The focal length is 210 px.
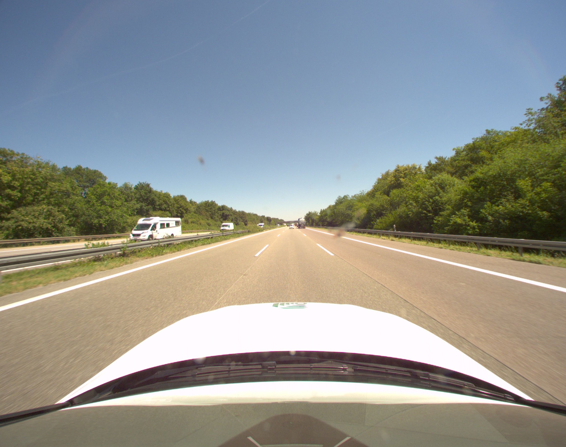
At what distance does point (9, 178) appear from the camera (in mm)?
29746

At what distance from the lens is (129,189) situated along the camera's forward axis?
51926 millimetres

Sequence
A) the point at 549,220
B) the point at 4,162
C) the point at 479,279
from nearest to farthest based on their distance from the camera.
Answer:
the point at 479,279 < the point at 549,220 < the point at 4,162

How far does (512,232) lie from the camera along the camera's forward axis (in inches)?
556

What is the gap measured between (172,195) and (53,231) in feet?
133

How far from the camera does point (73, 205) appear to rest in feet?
120

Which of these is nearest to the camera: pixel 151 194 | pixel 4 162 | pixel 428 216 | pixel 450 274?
pixel 450 274

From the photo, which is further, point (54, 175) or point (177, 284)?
point (54, 175)

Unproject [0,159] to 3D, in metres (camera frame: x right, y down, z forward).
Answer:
(-42.82, -9.20, 31.67)

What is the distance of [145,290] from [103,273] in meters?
3.42

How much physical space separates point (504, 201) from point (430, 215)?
621 cm

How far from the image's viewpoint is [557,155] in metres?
13.1

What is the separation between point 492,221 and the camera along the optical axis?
1498cm

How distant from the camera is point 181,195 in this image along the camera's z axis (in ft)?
254

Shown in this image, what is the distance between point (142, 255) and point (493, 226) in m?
21.8

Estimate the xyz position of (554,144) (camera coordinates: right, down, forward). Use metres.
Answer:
(16.58, -4.76, 13.14)

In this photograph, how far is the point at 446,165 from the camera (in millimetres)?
35051

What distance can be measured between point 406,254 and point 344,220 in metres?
52.1

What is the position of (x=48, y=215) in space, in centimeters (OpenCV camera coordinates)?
(-3506, -94, 3110)

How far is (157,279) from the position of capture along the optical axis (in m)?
6.18

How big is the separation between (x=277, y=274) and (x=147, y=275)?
412 centimetres

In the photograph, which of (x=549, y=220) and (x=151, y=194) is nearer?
(x=549, y=220)
